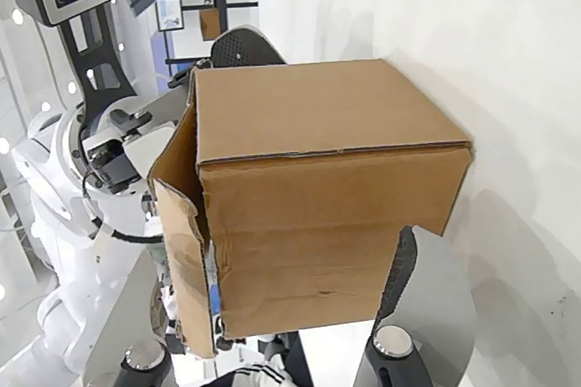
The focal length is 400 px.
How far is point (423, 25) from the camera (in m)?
0.134
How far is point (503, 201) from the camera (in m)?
0.105
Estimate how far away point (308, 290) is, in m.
0.144
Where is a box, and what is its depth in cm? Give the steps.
Location: (300, 171)
Opposite edges: (162, 221), (468, 162)
Apparent size = √((468 − 162)² + (221 − 162)²) = 312 px
Physical size ≈ 9.6 cm
Distance = focal length × physical size ÷ apparent size = 400 × 9.6 ÷ 312 = 12.3 cm
